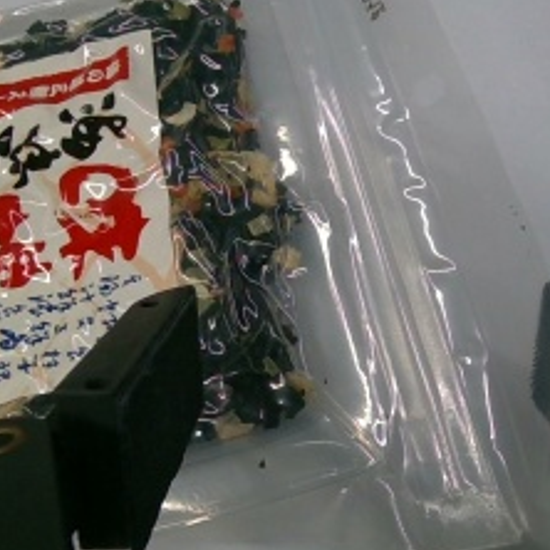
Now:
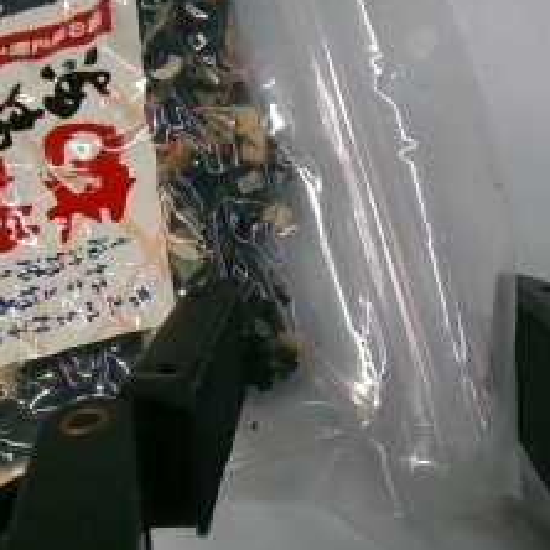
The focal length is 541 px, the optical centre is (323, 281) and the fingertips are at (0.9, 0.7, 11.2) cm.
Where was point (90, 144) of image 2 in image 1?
[105, 185]
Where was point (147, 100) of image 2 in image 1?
[162, 144]
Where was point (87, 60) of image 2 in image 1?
[105, 105]
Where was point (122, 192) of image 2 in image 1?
[135, 231]
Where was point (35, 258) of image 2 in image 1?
[47, 294]
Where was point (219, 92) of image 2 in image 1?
[231, 139]
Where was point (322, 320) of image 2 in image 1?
[329, 360]
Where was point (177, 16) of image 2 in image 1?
[191, 65]
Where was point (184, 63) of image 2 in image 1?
[198, 110]
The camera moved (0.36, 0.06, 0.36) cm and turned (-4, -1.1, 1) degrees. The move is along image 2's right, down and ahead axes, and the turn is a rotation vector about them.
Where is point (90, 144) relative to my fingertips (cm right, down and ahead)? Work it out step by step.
Match in image 1: (105, 185)
Lens distortion: small
Without the rotation = (105, 185) rotated by (4, 1.1, -1) degrees = (112, 150)
Shift in x = 112 − 90 = 22 px
Pixels from centre = 112 − 323 = -211 px
Depth = (focal length × move right − pixels from centre × move ahead) / shift = (541 × 0.36 − (-211) × 0.36) / 22 = (194.76 − (-75.96)) / 22 = 270.72 / 22 = 12.3 cm
Right of the camera = (x − centre x) × depth / focal length = (90 − 323) × 12.3 / 541 = -5.3 cm
Down from the camera = (y − centre y) × depth / focal length = (144 − 281) × 12.3 / 541 = -3.1 cm
From the fingertips = (right, down, depth) − fingertips = (-5.3, -3.1, 12.3) − (0.9, 0.7, 11.2) = (-6.2, -3.8, 1.1) cm
Between the fingers? no
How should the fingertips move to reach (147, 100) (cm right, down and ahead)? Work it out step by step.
Match in image 1: (162, 144)
Lens distortion: small
Without the rotation = (162, 144) rotated by (4, 1.1, -1) degrees = (167, 107)
Shift in x = 167 − 147 = 20 px
Pixels from centre = 167 − 323 = -156 px
Depth = (focal length × move right − pixels from centre × move ahead) / shift = (541 × 0.36 − (-156) × 0.36) / 20 = (194.76 − (-56.16)) / 20 = 250.92 / 20 = 12.5 cm
Right of the camera = (x − centre x) × depth / focal length = (147 − 323) × 12.5 / 541 = -4.1 cm
Down from the camera = (y − centre y) × depth / focal length = (100 − 281) × 12.5 / 541 = -4.2 cm
From the fingertips = (right, down, depth) − fingertips = (-4.1, -4.2, 12.5) − (0.9, 0.7, 11.2) = (-5.0, -4.9, 1.3) cm
Between the fingers? no
